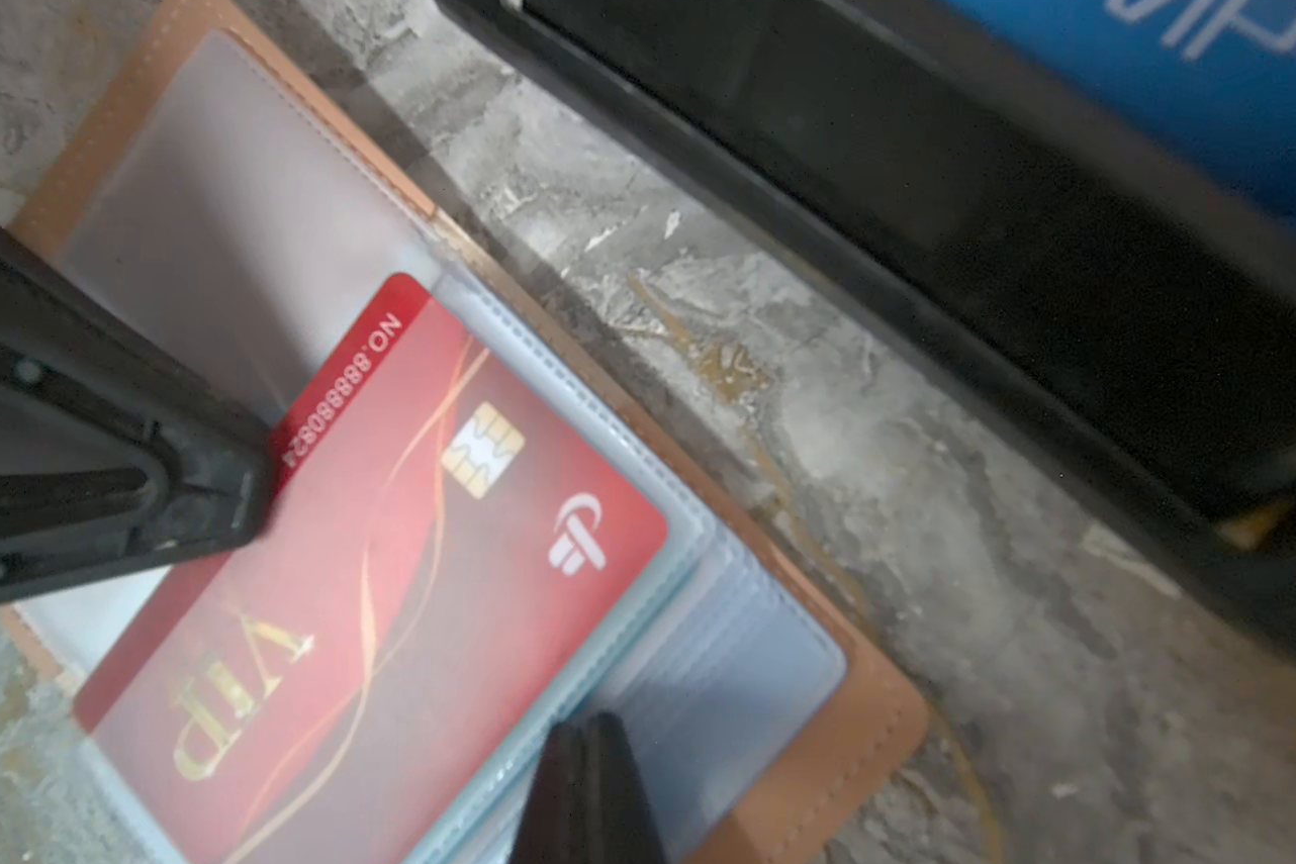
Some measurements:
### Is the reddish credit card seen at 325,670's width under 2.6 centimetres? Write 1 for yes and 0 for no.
0

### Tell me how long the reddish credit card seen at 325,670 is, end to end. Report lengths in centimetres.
roughly 9 centimetres

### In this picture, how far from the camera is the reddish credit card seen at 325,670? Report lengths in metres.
roughly 0.10 metres

